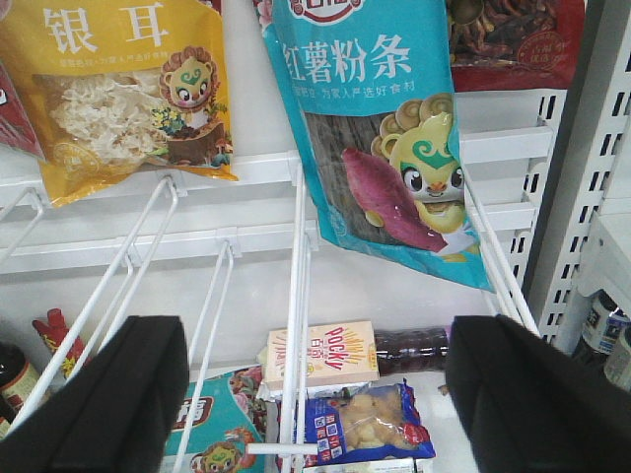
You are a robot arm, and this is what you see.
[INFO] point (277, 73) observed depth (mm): 456
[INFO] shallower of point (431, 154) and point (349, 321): point (431, 154)
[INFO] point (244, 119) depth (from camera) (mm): 509
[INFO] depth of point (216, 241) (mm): 588
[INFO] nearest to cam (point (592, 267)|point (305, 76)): point (305, 76)
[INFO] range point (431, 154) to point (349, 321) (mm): 390
